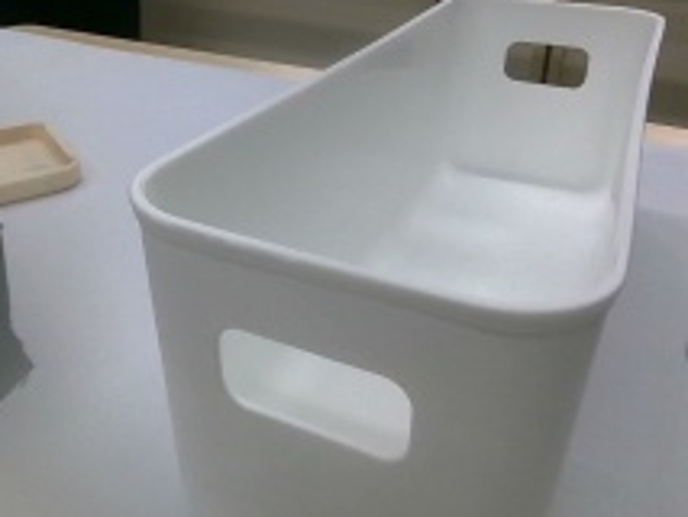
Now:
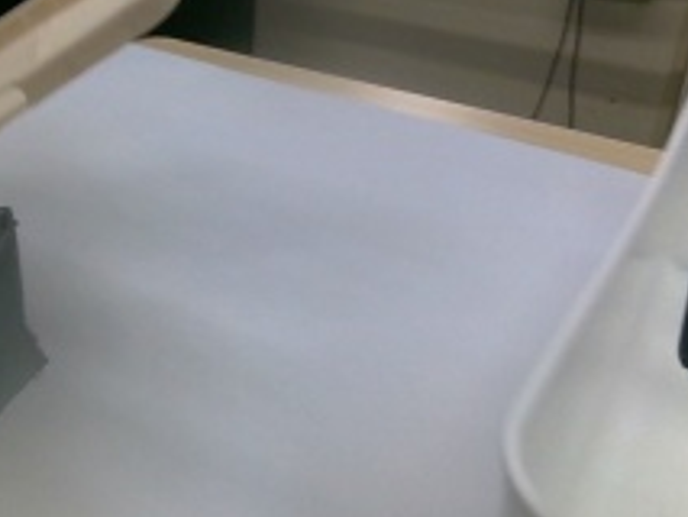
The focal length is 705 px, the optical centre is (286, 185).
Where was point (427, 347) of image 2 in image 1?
hidden
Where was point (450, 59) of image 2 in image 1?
[334, 54]
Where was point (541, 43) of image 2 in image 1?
hidden
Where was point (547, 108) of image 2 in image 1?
hidden
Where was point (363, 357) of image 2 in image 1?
hidden
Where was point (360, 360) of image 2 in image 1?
hidden
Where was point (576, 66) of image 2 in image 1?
hidden
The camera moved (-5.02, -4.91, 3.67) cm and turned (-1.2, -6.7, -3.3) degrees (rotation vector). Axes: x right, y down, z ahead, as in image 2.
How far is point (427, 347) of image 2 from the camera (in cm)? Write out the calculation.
Match in image 1: hidden, so can't triangulate
Estimated depth ≈ 28.6 cm
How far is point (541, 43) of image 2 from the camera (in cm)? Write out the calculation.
Match in image 1: hidden, so can't triangulate
Estimated depth ≈ 151.4 cm
